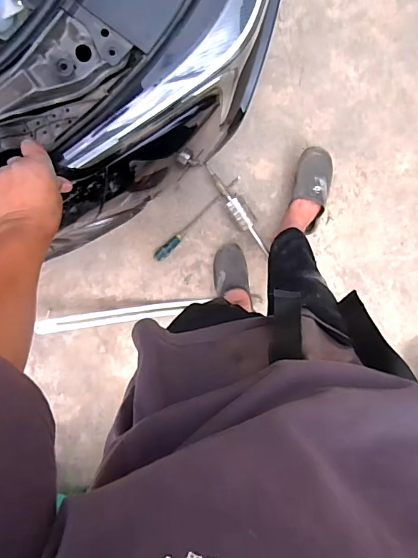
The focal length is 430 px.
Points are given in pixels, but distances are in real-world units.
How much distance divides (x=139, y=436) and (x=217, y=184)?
1087 millimetres

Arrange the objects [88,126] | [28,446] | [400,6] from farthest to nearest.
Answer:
[400,6]
[88,126]
[28,446]

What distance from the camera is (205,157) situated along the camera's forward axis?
1.090 m

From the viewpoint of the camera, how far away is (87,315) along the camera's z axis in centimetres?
140.3

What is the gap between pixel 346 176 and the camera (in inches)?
53.48

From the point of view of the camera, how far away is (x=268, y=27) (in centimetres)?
104.3

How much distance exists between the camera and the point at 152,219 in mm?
1405

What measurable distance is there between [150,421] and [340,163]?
47.86 inches

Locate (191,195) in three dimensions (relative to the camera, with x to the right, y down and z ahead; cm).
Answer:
(-5.6, -26.5, 136.1)

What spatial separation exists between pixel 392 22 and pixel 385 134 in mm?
321

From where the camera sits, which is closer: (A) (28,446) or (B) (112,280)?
(A) (28,446)

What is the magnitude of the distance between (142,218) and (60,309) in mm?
413

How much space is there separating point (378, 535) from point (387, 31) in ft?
4.758

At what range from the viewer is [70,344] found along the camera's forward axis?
1457mm

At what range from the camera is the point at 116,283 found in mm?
1435

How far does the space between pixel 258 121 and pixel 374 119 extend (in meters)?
0.357

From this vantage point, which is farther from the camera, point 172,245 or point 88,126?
point 172,245

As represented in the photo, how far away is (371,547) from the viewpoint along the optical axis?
19.6 centimetres

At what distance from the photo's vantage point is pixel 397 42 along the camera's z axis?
4.223 feet

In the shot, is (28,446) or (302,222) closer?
(28,446)

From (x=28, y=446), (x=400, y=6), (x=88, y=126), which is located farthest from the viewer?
(x=400, y=6)

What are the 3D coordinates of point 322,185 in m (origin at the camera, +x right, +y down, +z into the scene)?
(0.331, -0.274, 1.262)

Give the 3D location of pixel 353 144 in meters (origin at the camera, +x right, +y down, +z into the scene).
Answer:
(0.449, -0.420, 1.340)
